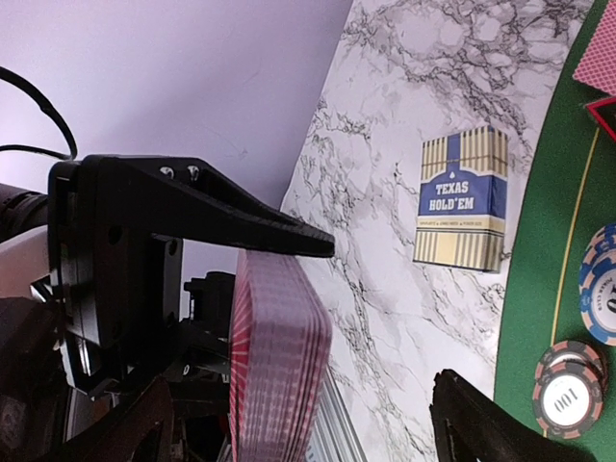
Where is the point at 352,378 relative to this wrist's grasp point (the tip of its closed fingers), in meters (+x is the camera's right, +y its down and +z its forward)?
(0.051, 0.098, 0.212)

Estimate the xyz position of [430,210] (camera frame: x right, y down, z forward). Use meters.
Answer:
(0.090, -0.013, 0.218)

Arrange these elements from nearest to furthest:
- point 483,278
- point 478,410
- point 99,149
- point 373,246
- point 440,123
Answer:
point 478,410 → point 483,278 → point 440,123 → point 373,246 → point 99,149

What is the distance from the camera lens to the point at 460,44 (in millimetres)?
221

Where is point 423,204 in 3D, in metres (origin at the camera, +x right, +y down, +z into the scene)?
(0.088, -0.017, 0.226)

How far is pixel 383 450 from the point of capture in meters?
0.240

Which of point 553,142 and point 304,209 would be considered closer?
point 553,142

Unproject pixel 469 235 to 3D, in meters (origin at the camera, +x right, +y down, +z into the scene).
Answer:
(0.102, 0.004, 0.184)

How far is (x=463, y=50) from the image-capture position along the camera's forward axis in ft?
0.717

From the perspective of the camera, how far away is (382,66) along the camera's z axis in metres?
0.329

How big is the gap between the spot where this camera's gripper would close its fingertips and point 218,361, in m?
0.069

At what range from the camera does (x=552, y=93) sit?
0.478ft

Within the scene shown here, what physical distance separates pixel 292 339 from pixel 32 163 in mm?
637

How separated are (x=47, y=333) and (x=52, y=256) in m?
0.042

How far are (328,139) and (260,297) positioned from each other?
0.391 metres

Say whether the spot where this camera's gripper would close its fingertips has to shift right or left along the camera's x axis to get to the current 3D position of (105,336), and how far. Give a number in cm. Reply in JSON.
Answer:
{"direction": "left", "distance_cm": 7.3}

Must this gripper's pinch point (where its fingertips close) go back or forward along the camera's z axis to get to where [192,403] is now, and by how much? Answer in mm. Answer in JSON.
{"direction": "forward", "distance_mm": 20}

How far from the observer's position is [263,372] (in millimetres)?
66

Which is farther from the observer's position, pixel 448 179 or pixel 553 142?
pixel 448 179

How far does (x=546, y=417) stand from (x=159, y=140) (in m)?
0.580

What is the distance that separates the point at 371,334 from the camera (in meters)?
0.293

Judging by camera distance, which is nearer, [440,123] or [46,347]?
[46,347]

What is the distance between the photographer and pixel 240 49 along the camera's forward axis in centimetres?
45.2

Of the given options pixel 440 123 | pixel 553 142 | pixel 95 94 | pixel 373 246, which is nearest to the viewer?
pixel 553 142

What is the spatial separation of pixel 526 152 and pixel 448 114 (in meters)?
0.084

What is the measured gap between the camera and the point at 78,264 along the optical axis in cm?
9.6

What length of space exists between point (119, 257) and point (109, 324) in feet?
0.085
